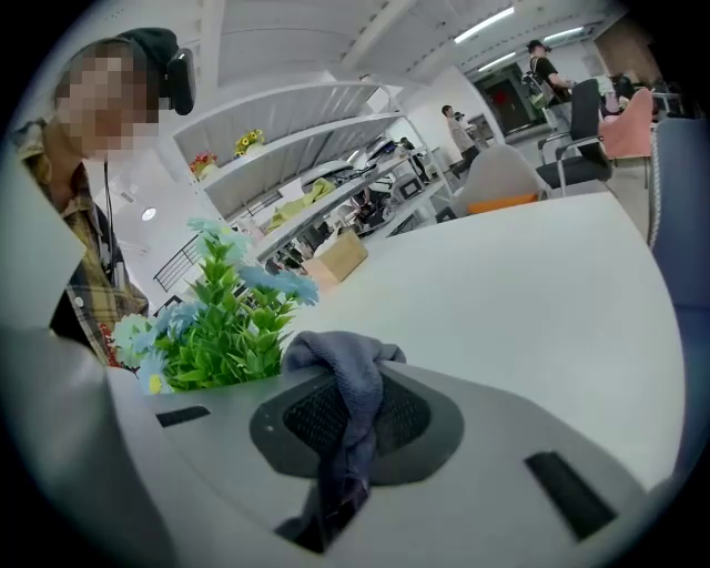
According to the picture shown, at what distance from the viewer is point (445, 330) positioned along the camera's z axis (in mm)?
146

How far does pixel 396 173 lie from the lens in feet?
6.385

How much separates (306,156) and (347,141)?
0.472m

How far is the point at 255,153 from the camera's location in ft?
2.224

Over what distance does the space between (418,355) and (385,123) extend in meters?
2.077

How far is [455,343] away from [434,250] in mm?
181

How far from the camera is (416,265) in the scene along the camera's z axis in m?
0.268

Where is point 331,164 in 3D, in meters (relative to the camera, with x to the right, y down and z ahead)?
(-0.205, -0.794, 1.036)

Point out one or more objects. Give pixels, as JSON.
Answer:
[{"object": "grey cloth", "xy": [346, 373]}]

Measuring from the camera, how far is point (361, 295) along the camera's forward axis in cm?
30.2

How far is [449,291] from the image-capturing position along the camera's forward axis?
0.181 meters

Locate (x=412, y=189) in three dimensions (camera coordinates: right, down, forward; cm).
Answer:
(54.5, -93.8, 160.9)

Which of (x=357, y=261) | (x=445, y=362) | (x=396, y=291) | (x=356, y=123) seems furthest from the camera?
(x=356, y=123)

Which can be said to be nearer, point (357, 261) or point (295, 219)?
point (357, 261)

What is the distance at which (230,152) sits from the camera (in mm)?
931

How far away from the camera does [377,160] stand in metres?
1.318

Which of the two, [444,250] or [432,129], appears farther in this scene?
[432,129]

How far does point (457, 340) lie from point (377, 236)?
3.533 ft
